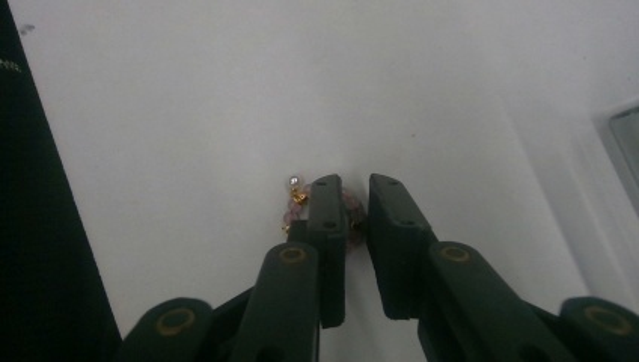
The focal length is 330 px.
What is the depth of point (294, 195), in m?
0.112
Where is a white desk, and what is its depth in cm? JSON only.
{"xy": [187, 113], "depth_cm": 11.5}
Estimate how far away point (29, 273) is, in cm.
10.9
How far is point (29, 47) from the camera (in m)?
0.117
